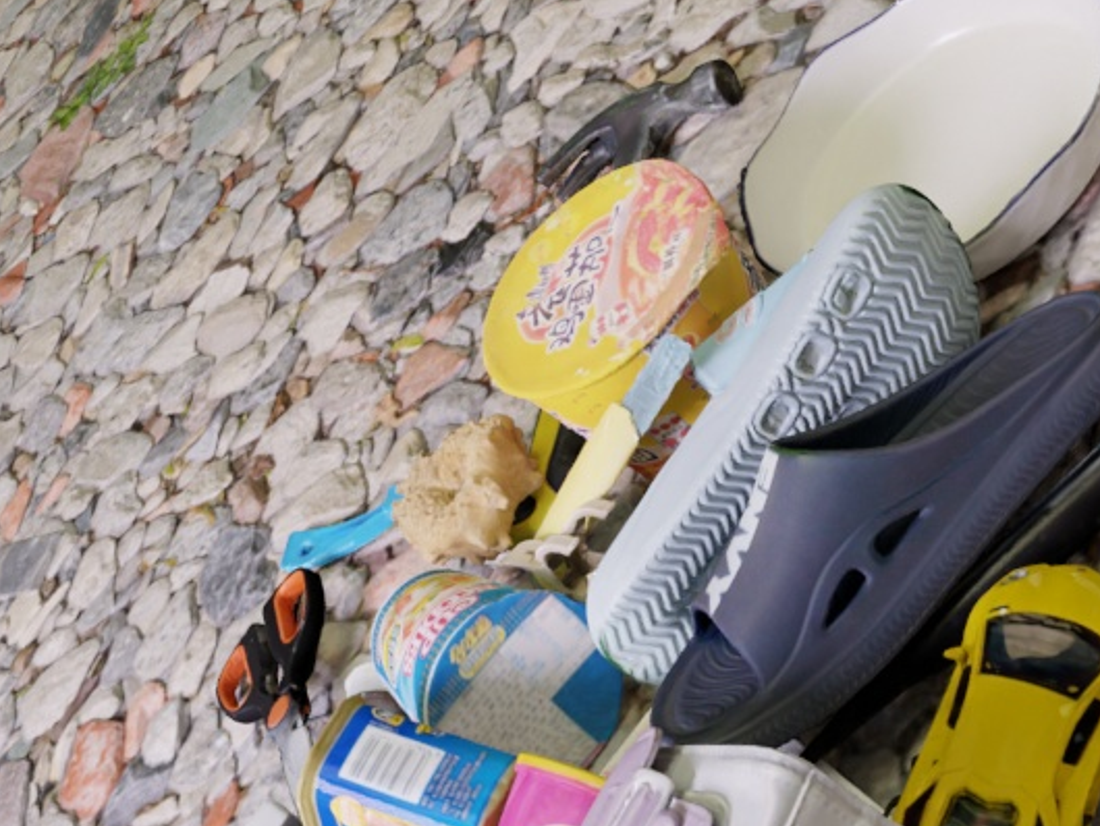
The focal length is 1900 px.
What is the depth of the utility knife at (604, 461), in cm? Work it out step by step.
Opposite edges: (692, 346), (519, 545)
Physical span across the view: about 12.2 cm
Span in pixels = sqrt((692 - 519)^2 + (545 - 346)^2) = 264 px
Distance from the camera = focal length * physical span / span in pixels = 1900 * 12.2 / 264 = 87.8 cm
